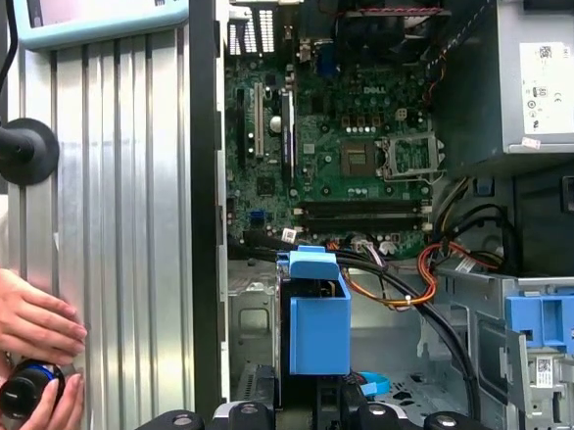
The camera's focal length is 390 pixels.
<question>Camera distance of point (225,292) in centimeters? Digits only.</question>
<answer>30.6</answer>
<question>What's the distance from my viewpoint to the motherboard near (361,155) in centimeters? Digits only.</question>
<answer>46.4</answer>
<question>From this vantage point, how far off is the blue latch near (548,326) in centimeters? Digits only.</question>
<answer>30.9</answer>
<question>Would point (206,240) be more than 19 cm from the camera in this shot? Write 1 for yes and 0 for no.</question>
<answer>1</answer>
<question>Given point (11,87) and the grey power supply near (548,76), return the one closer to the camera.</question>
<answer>grey power supply near (548,76)</answer>
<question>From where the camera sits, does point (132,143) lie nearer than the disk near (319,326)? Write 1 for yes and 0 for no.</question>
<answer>0</answer>
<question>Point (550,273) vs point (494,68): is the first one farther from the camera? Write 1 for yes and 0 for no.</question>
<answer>1</answer>
